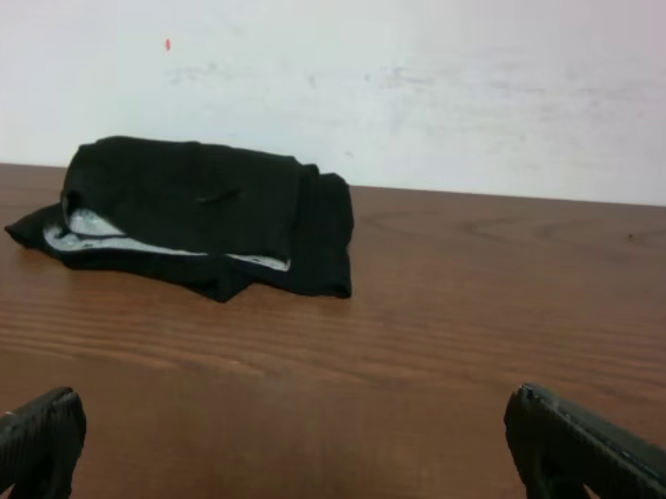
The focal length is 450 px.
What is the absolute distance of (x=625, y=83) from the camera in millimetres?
563

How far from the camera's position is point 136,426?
0.885 feet

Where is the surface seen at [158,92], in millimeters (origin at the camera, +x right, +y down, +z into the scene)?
(-221, -199, 552)

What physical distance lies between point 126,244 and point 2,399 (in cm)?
15.1

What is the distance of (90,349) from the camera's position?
0.318m

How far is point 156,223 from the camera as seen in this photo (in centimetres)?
39.9

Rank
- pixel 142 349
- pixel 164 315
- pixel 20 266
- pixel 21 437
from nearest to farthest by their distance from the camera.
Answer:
pixel 21 437 → pixel 142 349 → pixel 164 315 → pixel 20 266

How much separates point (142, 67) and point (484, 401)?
1.715 feet

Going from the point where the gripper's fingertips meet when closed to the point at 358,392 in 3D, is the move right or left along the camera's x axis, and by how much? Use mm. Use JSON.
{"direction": "right", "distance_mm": 25}

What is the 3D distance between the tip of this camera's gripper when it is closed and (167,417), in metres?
0.219

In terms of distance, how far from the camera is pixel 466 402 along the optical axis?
1.031 feet

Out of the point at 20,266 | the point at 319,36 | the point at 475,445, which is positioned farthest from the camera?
the point at 319,36

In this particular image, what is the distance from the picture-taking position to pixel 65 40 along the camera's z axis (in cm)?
52.1

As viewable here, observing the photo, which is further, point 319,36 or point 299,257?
point 319,36

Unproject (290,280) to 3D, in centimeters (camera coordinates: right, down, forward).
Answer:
(-3.8, 2.8, 39.8)

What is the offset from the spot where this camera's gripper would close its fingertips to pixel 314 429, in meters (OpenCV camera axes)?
(-0.004, 0.079, 0.188)

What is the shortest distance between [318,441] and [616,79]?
1.811 ft

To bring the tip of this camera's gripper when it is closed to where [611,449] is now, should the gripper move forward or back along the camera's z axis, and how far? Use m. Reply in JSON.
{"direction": "back", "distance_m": 0.025}

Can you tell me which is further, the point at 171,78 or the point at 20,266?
the point at 171,78

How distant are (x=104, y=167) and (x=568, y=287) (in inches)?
18.65

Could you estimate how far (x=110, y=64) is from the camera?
53.6cm

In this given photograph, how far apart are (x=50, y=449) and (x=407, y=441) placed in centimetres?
24.1

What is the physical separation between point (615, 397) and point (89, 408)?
1.183 ft

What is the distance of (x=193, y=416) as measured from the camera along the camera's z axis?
281 mm

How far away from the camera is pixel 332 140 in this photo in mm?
589

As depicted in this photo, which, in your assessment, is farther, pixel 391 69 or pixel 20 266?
pixel 391 69

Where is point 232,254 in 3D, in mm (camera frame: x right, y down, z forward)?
(-89, 4, 392)
